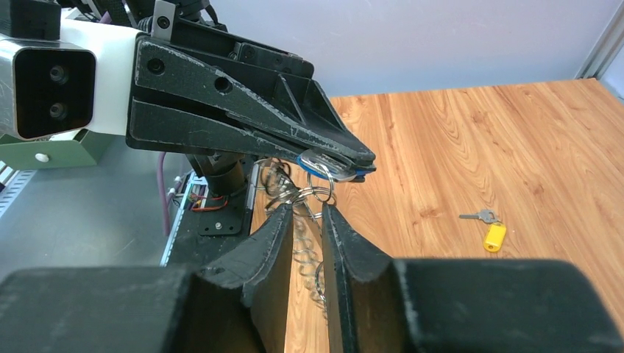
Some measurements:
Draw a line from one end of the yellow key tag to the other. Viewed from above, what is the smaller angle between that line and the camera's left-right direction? ~55 degrees
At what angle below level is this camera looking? ~49 degrees
